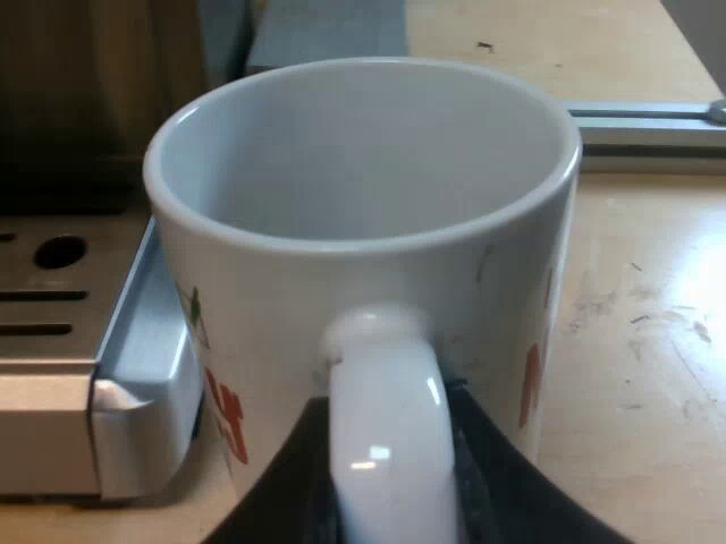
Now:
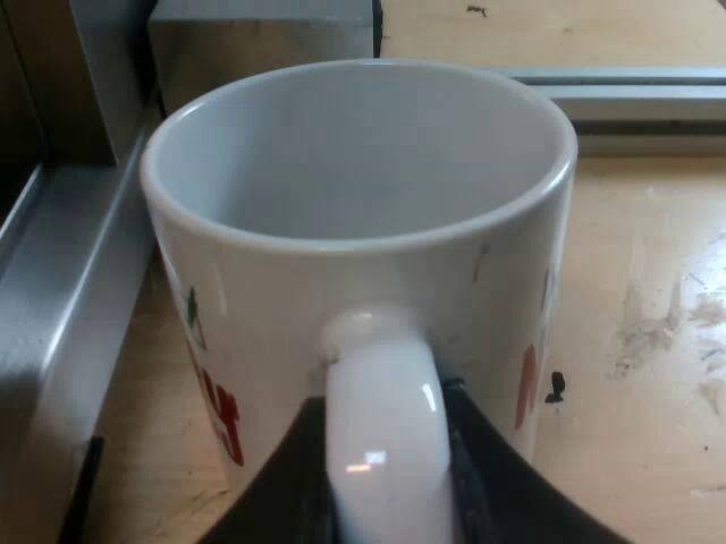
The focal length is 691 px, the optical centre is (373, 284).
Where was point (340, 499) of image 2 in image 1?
moved
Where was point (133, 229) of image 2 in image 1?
hidden
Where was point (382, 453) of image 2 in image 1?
moved
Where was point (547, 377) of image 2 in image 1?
hidden
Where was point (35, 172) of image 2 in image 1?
hidden
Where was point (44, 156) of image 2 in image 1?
hidden
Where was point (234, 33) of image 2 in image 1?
hidden
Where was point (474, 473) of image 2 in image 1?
on the gripper
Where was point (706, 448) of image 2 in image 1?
[629, 381]
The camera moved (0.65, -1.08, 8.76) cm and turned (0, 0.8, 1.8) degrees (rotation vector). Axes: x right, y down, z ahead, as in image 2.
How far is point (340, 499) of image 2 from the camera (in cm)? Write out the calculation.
In image 1: it moved, so can't triangulate
Estimated depth ≈ 8.3 cm
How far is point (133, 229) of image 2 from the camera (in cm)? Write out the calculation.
In image 1: hidden, so can't triangulate
Estimated depth ≈ 21.9 cm
